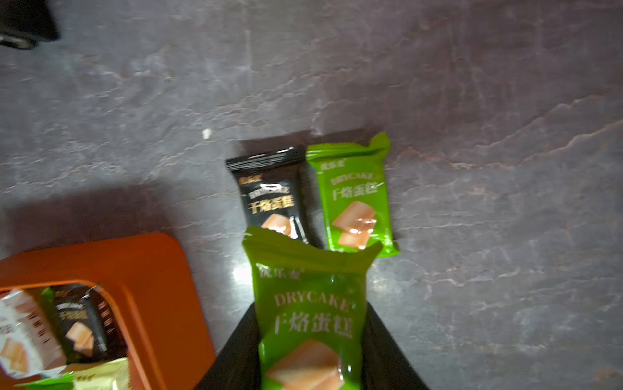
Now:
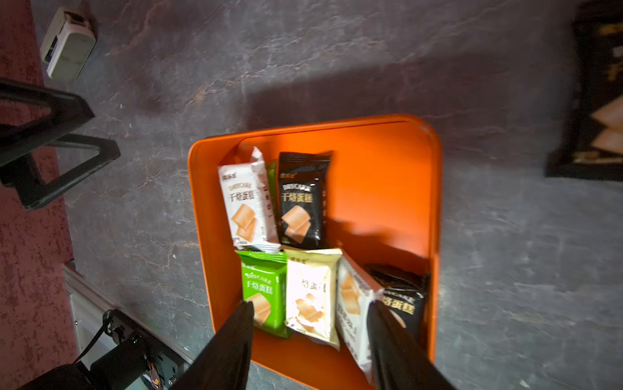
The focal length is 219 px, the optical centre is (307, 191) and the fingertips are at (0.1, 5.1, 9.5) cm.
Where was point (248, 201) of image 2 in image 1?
[11, 335]
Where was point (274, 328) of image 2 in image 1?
out of view
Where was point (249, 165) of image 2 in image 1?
[1, 300]
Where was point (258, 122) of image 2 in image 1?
[26, 236]
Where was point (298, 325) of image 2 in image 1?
out of view
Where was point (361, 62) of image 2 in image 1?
[107, 182]
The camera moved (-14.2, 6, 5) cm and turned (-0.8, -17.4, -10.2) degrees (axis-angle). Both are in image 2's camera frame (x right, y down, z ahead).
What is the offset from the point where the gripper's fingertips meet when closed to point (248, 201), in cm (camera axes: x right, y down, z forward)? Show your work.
In image 1: (11, 335)
Lens distortion: small
Corrected for the turn = (11, 335) rotated by (0.8, 17.4, 10.2) degrees = (135, 258)
Parallax in x = 135 - 248 = -113 px
Pixels from centre = 135 - 307 = -172 px
Depth = (focal length × move right - pixels from centre × move ahead) / parallax = (219 × (-14.2) - (-172) × 5) / (-113) = (-3109.8 - (-860)) / (-113) = -2249.8 / (-113) = 19.9 cm
Right of the camera = (x - centre x) × depth / focal length = (248 - 307) × 19.9 / 219 = -5.4 cm
Down from the camera = (y - centre y) × depth / focal length = (201 - 191) × 19.9 / 219 = 0.9 cm
From the fingertips = (right, down, depth) - fingertips = (-5.4, 0.9, 19.9) - (0.1, 5.1, 9.5) = (-5.5, -4.2, 10.4) cm
Is that point where the fingertips would close? no
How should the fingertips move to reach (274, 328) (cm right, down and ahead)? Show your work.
In image 1: out of view, so can't triangulate
Depth by eye ≈ 21.4 cm
Right of the camera ≈ -3.2 cm
Down from the camera ≈ 12.5 cm
From the fingertips = (right, down, depth) - fingertips = (-3.2, 12.5, 21.4) - (0.1, 5.1, 9.5) = (-3.3, 7.4, 11.9) cm
Is that point where the fingertips would close? no
